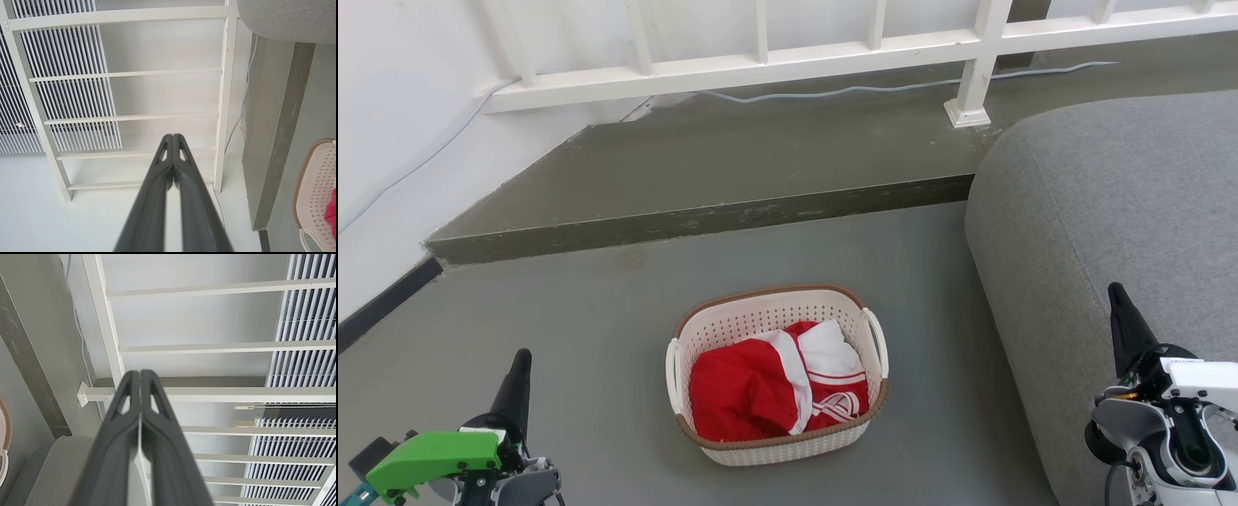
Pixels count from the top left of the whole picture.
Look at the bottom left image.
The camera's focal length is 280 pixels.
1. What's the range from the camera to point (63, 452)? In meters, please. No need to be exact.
Maybe 0.69 m.
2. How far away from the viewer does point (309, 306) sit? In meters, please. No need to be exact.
I'd estimate 0.81 m.
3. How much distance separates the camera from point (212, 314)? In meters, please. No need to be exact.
It's 1.03 m away.
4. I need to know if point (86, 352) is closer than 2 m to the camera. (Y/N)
Y
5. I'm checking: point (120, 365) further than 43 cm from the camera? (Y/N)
Y
